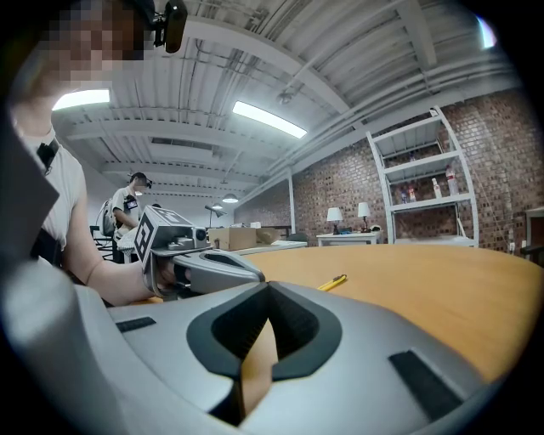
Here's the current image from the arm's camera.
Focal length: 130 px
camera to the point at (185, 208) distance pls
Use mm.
4179 mm
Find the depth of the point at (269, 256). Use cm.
62.1 cm
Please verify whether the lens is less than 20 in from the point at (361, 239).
no
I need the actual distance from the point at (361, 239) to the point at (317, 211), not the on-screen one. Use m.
1.448 m
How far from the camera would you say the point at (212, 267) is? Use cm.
11.7 cm
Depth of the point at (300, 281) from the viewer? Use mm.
286 mm
